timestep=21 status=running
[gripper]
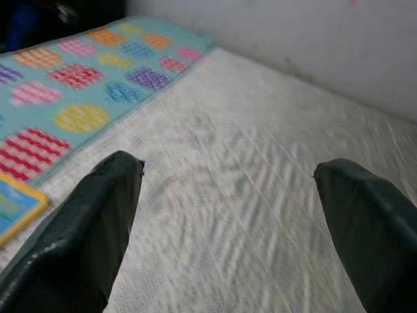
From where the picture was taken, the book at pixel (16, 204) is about 19.2 inches away.
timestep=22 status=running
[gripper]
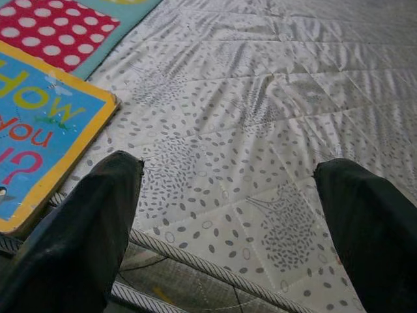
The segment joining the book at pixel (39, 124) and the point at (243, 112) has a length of 9.8 inches.
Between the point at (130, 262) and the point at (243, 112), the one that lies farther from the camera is the point at (243, 112).
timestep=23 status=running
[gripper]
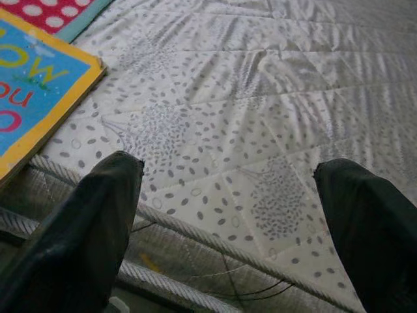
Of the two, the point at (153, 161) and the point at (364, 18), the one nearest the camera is the point at (153, 161).
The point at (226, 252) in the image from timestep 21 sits 20.4 inches from the camera.
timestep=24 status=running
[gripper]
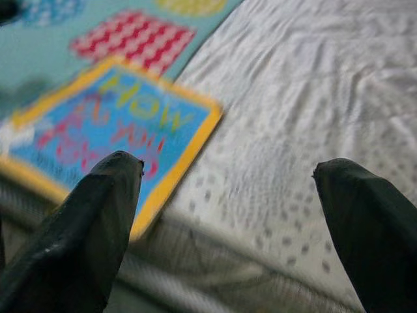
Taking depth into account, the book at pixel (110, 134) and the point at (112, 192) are 7.8 inches apart.
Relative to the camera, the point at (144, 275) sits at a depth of 10.1 inches.
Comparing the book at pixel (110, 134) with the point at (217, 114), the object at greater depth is the point at (217, 114).
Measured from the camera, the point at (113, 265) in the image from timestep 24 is 2.9 inches away.
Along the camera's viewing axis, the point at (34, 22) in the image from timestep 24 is 14.8 inches out.
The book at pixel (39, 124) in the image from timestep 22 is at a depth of 10.4 inches.
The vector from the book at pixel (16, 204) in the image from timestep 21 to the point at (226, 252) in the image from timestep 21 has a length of 15.7 inches.
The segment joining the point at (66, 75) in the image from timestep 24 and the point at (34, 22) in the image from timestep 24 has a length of 5.3 inches.
